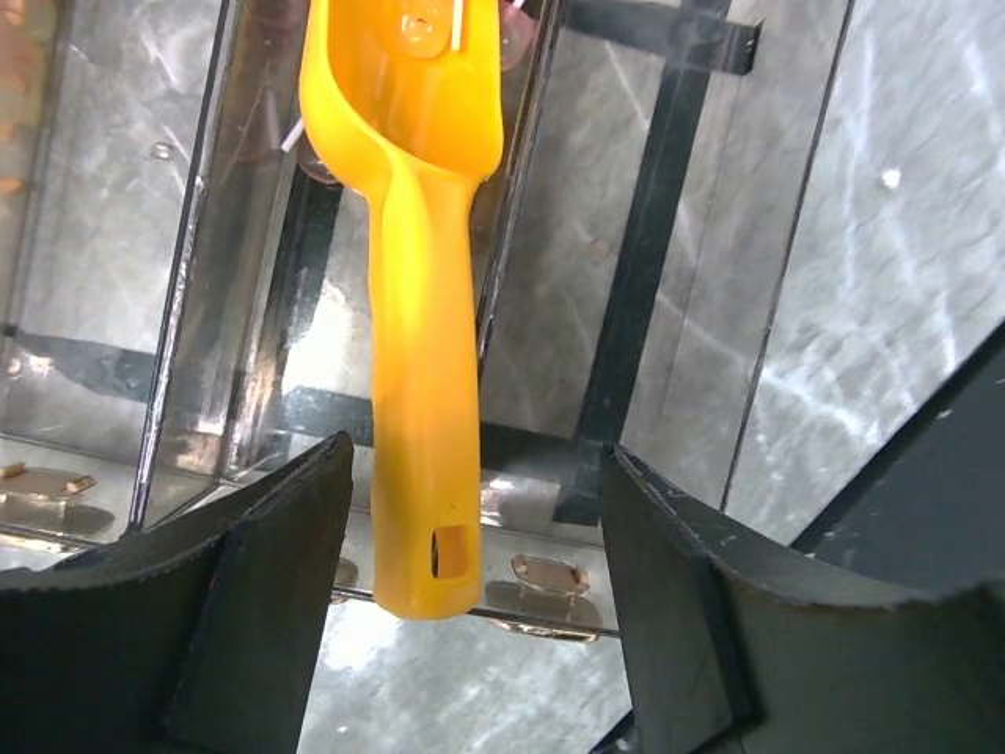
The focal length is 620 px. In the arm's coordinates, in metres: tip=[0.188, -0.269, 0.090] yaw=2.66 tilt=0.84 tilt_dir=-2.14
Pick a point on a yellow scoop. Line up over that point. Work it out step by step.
Yellow scoop: at (399, 101)
Spot straight below the gripper: (475, 454)
Offset right in the image ≈ -0.022 m
Offset up in the image ≈ 0.102 m
Image right, in the arm's axes = (cos(yaw), sin(yaw)) = (cos(2.66), sin(2.66)) = (-0.886, 0.463)
Image up, in the arm's axes = (-sin(yaw), cos(yaw)) = (-0.463, -0.886)
Move = offset right * image right + offset up * image up = -0.022 * (-0.886, 0.463) + 0.102 * (-0.463, -0.886) = (-0.028, -0.101) m
Target = tip + move = (0.188, -0.269) + (-0.028, -0.101) = (0.160, -0.370) m
Distance to move = sqrt((-0.028)^2 + (-0.101)^2) = 0.105 m
Lined up before moving (within 0.02 m)? 0.105 >= 0.02, so no
